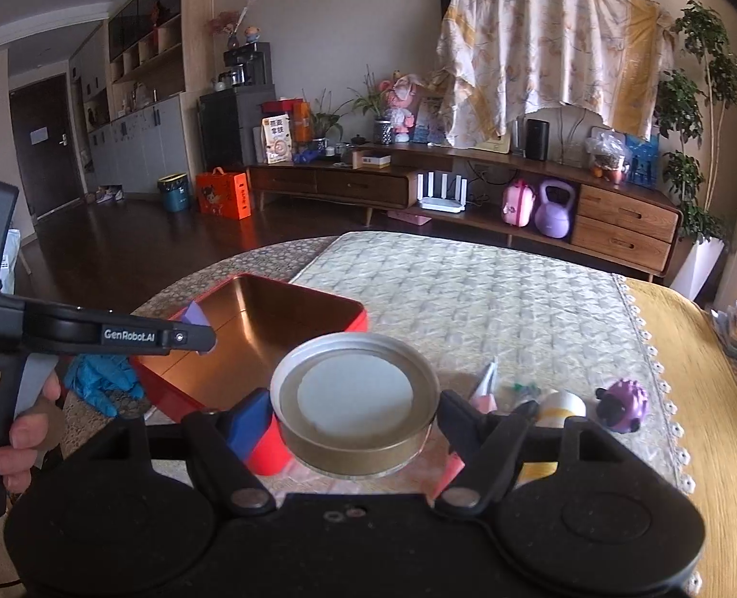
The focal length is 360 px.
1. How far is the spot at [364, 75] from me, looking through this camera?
around 1.86 metres
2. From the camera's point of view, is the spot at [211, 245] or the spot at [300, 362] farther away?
the spot at [211, 245]
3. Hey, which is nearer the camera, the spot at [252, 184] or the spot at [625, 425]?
the spot at [625, 425]
